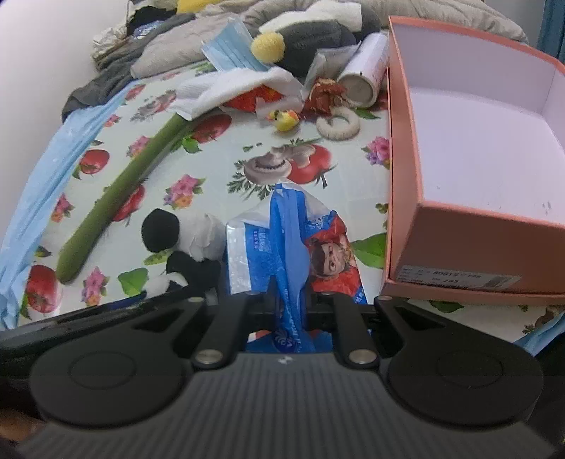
From where the picture was taken, the small yellow duck at <284, 119> is about 0.312 m away.
Between the blue face mask at <230, 49> and the yellow ball at <268, 47>, the one closer to the camera is the yellow ball.
The 3D distance between the blue face mask at <230, 49> and the long green plush at <123, 190> comes to 0.282 m.
Going straight from the small yellow duck at <284, 119> to the white cloth at <230, 86> covers 0.100 m.
The distance from the camera to the orange box at <459, 243> is 0.112 m.
In camera coordinates, the tube at <363, 77> has a depth of 0.296 m.
Looking at the panda at <198, 232> and the long green plush at <123, 190>, the one further back is the long green plush.
Looking at the point at <462, 297> and the white cloth at <230, 86>, the one further back is the white cloth at <230, 86>.
